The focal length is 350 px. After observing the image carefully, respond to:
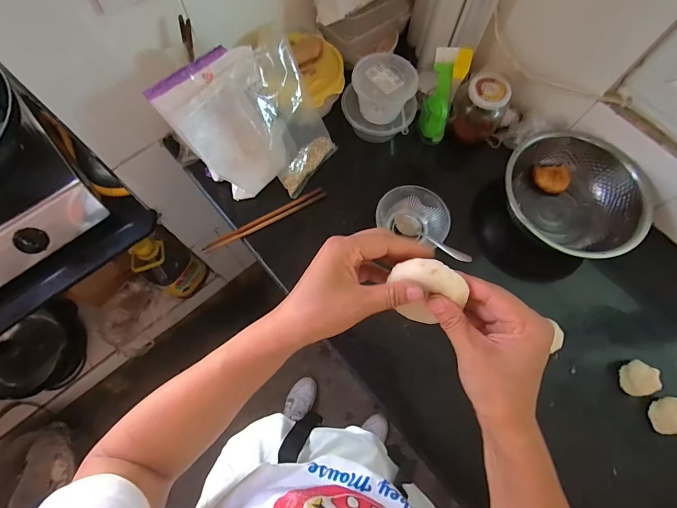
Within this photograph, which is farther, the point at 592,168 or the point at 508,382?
the point at 592,168

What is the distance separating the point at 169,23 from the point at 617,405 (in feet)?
2.90

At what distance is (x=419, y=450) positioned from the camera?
0.50 meters

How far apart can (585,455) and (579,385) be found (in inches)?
3.94

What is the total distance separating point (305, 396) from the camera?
1.21m

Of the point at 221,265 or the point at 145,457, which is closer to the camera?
the point at 145,457

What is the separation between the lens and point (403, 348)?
0.55m

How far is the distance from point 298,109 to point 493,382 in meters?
0.50

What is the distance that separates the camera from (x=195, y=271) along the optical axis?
1.15 meters

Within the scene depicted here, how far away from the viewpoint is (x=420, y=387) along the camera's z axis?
527mm

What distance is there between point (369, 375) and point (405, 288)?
316 mm

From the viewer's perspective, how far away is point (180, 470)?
31.4 cm

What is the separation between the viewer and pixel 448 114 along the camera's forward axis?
0.64m

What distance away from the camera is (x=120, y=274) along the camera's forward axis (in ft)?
3.56

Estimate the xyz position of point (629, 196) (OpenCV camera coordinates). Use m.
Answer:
(0.501, -0.098, 0.596)

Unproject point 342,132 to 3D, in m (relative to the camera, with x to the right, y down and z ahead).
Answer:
(0.010, -0.263, 0.753)

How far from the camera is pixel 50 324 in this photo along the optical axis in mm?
1051

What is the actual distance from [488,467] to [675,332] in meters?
0.76

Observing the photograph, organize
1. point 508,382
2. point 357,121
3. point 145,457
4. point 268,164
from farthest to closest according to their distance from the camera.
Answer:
point 357,121
point 268,164
point 145,457
point 508,382

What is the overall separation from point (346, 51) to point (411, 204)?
0.32 metres

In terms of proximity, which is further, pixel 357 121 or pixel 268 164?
pixel 357 121

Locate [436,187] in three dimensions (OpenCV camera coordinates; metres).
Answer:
(0.216, -0.147, 0.764)

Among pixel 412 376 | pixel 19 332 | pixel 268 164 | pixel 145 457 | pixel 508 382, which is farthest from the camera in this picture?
pixel 19 332
